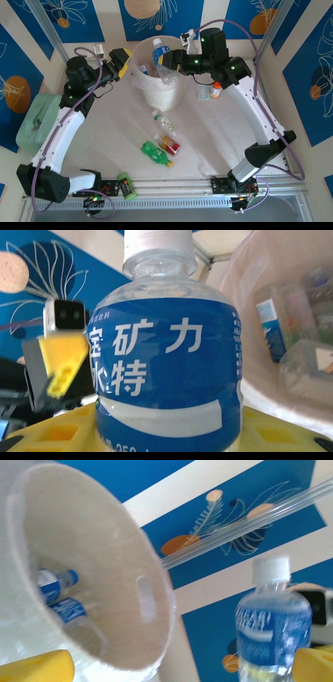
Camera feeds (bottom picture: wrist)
(1) How long is a straight line from the fingertips to the bin at (139, 629), in centimeters? Tell me briefly.
Solution: Distance from the fingertips to the bin at (139, 629): 27.7 centimetres.
